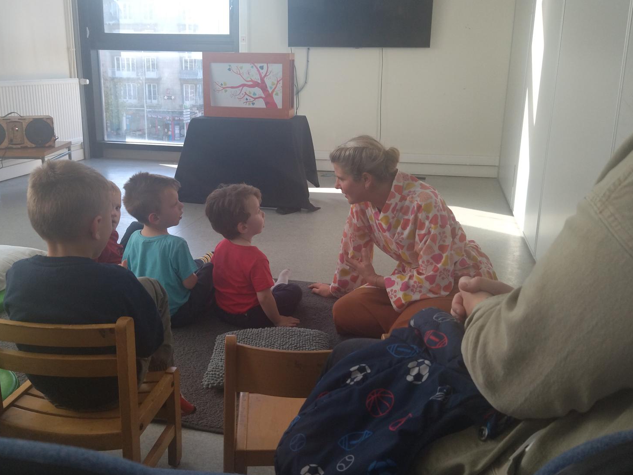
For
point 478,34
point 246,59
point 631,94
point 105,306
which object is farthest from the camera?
point 478,34

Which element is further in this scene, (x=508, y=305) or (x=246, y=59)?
(x=246, y=59)

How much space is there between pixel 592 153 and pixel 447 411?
182cm

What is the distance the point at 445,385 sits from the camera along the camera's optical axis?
2.70 feet

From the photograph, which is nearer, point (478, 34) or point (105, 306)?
point (105, 306)

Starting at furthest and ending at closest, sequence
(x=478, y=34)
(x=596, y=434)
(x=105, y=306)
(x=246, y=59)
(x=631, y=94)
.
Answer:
(x=478, y=34)
(x=246, y=59)
(x=631, y=94)
(x=105, y=306)
(x=596, y=434)

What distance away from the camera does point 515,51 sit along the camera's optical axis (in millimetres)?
5175

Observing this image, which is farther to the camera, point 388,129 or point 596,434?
point 388,129

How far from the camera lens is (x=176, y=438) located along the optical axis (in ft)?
5.25

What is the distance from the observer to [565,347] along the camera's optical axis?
62cm

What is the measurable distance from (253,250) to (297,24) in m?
3.91

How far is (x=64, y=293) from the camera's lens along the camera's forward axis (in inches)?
51.0

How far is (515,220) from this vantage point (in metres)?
4.27

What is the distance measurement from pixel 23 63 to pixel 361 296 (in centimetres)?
445

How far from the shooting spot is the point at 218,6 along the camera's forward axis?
5.97 meters

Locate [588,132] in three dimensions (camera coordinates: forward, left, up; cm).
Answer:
(238, -105, 41)

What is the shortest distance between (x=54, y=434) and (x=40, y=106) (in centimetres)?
477

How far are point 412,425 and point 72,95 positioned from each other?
5.92 metres

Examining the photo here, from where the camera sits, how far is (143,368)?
1.47 metres

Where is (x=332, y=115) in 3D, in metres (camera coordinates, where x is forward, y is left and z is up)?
(5.90, -0.16, 1.20)

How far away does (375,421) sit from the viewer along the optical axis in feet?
2.70

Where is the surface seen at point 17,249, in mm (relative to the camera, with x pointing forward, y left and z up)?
(2429, 1234, -48)

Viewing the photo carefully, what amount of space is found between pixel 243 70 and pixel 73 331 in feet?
11.2
